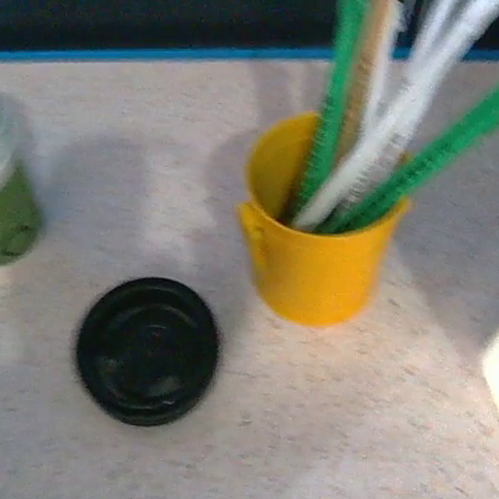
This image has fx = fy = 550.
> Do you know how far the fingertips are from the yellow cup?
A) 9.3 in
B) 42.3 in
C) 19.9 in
A) 9.3 in
